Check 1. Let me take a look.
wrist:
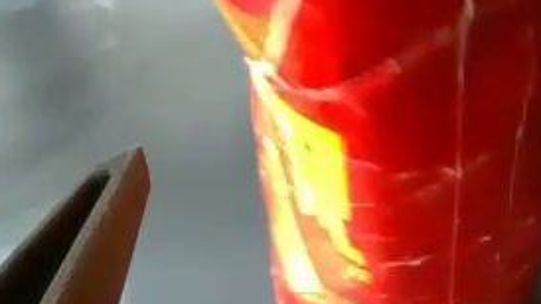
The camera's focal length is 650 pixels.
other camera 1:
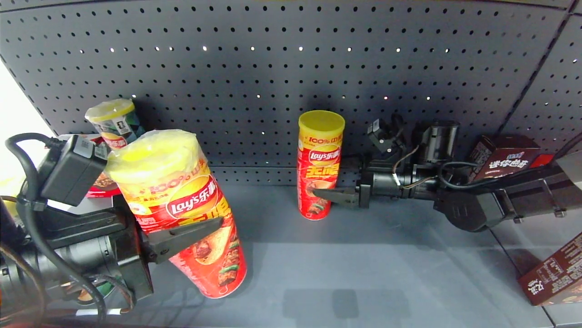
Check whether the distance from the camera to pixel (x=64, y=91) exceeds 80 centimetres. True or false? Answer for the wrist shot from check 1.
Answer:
false
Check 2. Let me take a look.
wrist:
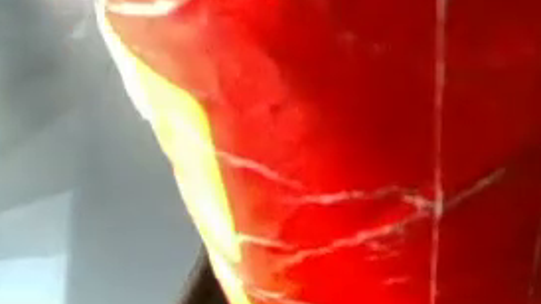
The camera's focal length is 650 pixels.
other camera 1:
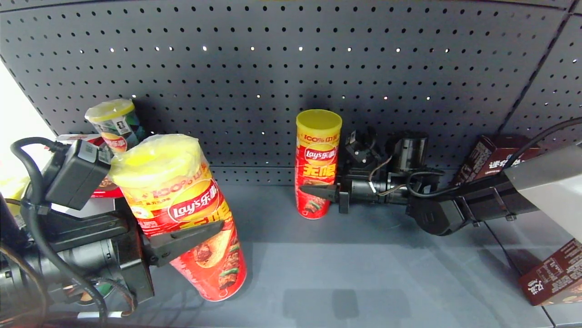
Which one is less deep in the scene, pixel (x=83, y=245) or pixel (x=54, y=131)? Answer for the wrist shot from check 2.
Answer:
pixel (x=83, y=245)
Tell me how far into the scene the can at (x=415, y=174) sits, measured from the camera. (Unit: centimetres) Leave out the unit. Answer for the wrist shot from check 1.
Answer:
8.0
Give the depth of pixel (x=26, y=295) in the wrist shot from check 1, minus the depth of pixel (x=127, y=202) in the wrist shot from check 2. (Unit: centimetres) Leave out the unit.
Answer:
-13.9
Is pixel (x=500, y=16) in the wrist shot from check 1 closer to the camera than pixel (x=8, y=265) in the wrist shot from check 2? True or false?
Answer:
true
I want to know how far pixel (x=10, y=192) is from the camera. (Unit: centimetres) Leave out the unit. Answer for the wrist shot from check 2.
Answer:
24.4
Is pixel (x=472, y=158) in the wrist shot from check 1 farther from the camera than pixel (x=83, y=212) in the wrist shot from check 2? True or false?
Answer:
false
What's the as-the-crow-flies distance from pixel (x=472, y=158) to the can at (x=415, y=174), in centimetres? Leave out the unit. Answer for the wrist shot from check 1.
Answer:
0.7
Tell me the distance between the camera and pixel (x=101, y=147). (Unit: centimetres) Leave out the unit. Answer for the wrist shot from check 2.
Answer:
25.3
